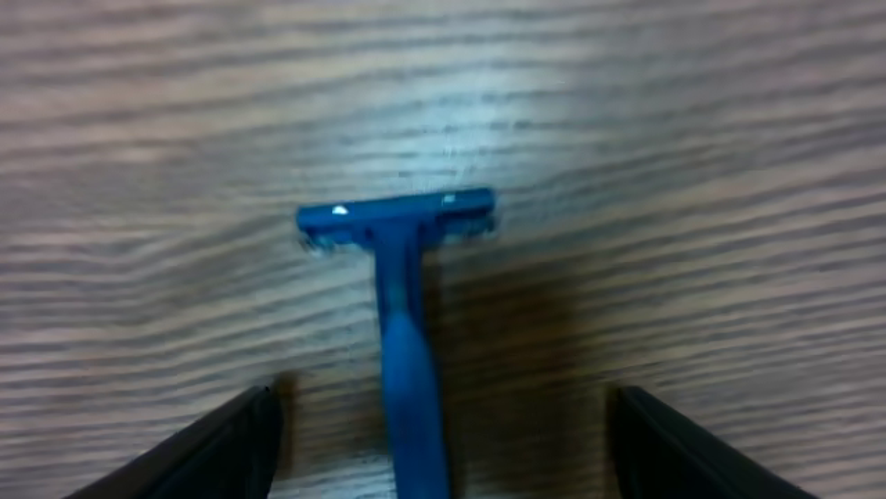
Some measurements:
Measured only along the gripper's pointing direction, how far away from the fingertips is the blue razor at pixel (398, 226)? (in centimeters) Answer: 1.8 cm along the approach axis.
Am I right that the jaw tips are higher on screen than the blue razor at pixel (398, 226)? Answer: No.
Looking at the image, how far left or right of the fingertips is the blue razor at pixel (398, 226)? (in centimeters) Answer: About 0.9 cm to the left, I think.
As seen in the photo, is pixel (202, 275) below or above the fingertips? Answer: Pixel (202, 275) appears above the fingertips in the photo.
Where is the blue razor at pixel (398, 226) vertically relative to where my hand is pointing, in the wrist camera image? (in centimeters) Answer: Around 3.5 cm up, I think.
